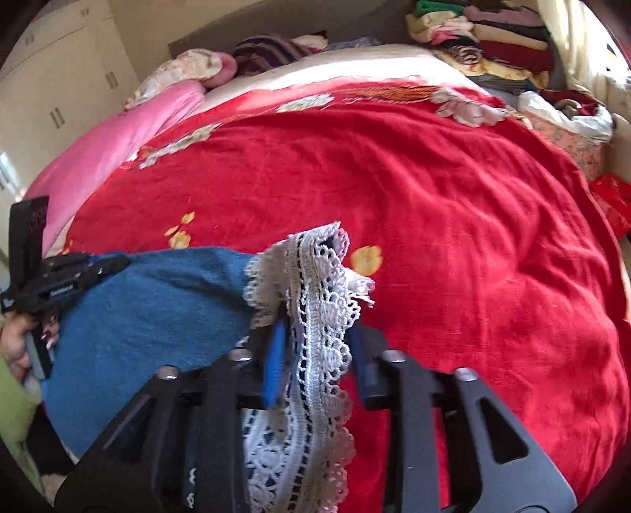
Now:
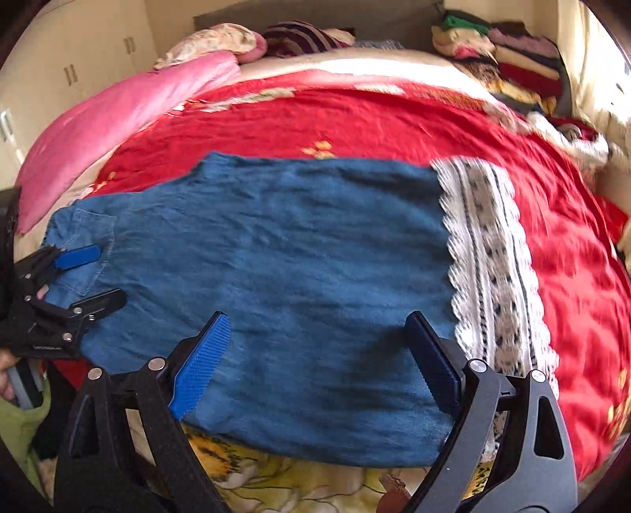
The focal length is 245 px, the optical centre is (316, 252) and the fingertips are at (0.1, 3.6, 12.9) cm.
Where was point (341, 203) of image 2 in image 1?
[153, 316]
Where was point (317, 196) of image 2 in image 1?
[140, 308]
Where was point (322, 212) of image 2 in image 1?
[141, 325]
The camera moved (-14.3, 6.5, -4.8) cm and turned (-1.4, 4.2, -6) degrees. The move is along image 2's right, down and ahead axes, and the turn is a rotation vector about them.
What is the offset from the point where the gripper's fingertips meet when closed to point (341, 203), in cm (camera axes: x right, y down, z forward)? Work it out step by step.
Match in image 1: (153, 316)
Lens distortion: too large to triangulate
Depth by eye: about 17.4 cm
Right of the camera = (x - centre x) * depth / focal length = (341 - 316) * 17.4 / 245 = 1.8 cm
Down from the camera = (y - centre y) * depth / focal length = (203 - 252) * 17.4 / 245 = -3.5 cm
Offset = (right, down, depth) - fingertips = (1.8, -3.5, 17.4) - (0.1, 3.6, 12.9) = (1.7, -7.1, 4.5) cm
Would closing now pinch that exact spot? no
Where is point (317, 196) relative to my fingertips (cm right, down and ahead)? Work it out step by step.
Match in image 1: (140, 308)
Lens distortion: too large to triangulate
Depth by eye: about 18.0 cm
Right of the camera = (x - centre x) * depth / focal length = (317 - 316) * 18.0 / 245 = 0.1 cm
Down from the camera = (y - centre y) * depth / focal length = (196 - 252) * 18.0 / 245 = -4.1 cm
Offset = (right, down, depth) - fingertips = (0.1, -4.1, 18.0) - (0.1, 3.6, 12.9) = (0.0, -7.7, 5.1) cm
Would closing now pinch that exact spot? no
